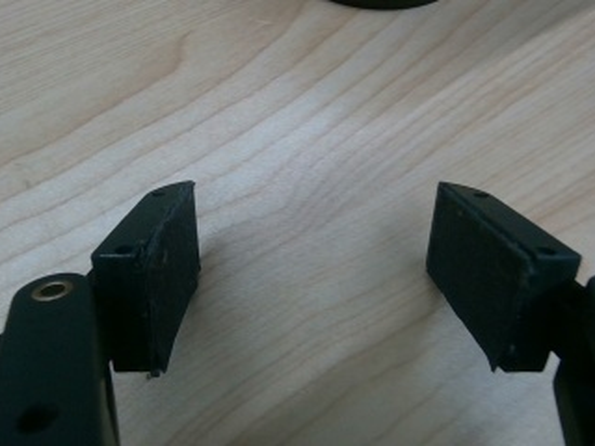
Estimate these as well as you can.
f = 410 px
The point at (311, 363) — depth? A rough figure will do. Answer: 101 mm.
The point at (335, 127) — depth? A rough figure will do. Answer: 130 mm.
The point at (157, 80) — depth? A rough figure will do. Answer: 134 mm.
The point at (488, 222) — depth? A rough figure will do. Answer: 78 mm.
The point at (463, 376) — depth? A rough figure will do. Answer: 102 mm.
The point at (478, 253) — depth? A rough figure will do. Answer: 80 mm.
